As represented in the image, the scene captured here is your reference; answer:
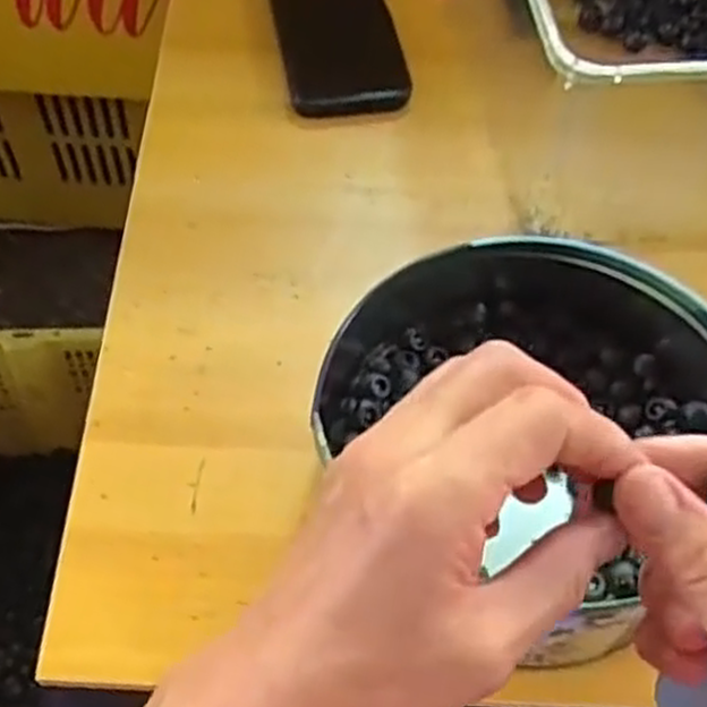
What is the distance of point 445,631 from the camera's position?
0.223 meters

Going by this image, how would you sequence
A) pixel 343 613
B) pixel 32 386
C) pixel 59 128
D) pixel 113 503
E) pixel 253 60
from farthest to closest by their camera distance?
pixel 59 128
pixel 32 386
pixel 253 60
pixel 113 503
pixel 343 613

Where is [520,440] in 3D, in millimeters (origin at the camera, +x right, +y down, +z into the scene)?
(44, 23, 232)

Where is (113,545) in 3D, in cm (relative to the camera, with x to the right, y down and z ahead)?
(-11.3, 9.1, 40.4)

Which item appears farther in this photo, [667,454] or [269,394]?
[269,394]

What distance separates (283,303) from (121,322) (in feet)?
0.295

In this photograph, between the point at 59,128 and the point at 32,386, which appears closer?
the point at 32,386

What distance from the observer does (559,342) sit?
461mm

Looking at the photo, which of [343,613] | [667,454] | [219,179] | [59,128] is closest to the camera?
[343,613]

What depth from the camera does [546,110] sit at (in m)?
0.561

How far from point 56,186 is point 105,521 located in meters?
0.769

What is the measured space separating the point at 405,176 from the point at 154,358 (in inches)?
7.80

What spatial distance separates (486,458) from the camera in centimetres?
22.7

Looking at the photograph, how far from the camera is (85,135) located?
3.373 feet

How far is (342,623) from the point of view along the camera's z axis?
0.224 meters

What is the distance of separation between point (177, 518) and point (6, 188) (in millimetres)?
823

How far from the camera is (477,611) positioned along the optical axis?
0.743ft

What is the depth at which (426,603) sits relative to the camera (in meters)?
0.221

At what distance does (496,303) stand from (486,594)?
0.258 m

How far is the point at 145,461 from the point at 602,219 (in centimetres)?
30.1

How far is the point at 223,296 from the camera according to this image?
0.491m

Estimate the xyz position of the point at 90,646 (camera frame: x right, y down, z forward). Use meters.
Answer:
(-0.119, 0.133, 0.383)

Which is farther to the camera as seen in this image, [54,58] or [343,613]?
[54,58]
